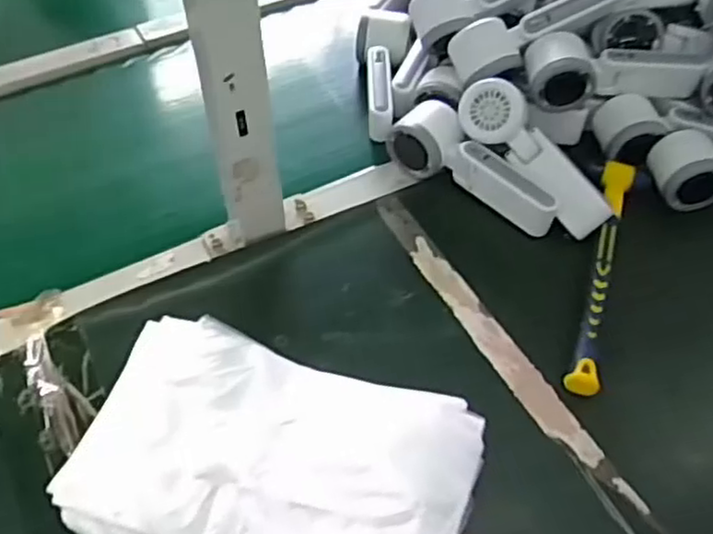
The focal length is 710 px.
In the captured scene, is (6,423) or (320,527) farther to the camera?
(6,423)

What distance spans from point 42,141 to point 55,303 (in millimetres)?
215

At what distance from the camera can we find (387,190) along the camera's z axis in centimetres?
66.3

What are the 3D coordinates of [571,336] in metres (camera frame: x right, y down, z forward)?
(0.166, 0.053, 0.555)

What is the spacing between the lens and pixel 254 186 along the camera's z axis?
1.863 ft

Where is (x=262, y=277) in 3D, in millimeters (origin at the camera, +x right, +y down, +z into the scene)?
(-77, 8, 581)

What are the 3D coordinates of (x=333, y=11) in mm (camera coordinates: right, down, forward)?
(-28, -305, 838)

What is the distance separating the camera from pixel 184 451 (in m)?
0.446

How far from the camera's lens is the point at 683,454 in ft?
1.801

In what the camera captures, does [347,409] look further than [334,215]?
No

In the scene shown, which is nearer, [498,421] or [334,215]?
[498,421]

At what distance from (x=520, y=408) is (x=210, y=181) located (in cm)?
34.1

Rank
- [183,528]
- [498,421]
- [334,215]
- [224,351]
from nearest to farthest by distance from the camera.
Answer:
1. [183,528]
2. [224,351]
3. [498,421]
4. [334,215]

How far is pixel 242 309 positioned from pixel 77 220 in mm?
236

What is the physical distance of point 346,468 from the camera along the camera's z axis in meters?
0.444

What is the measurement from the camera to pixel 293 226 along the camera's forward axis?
63.0 cm

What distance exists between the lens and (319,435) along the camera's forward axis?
1.479 ft

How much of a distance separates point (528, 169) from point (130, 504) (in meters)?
0.423

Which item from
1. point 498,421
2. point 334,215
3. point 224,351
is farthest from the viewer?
point 334,215

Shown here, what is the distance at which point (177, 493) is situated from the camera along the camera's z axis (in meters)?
0.435

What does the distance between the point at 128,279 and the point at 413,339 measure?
0.244 metres

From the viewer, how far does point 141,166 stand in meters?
0.688

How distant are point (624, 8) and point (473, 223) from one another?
10.37 inches
